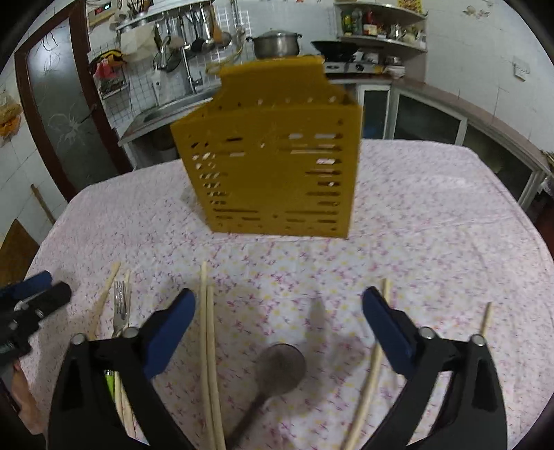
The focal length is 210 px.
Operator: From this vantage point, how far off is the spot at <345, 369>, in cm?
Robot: 12.6 cm
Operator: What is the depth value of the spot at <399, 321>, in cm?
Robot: 7.3 cm
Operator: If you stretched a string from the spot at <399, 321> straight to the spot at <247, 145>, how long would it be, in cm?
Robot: 15.0 cm
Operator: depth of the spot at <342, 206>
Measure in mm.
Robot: 182 mm
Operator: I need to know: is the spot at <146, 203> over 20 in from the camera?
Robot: nope
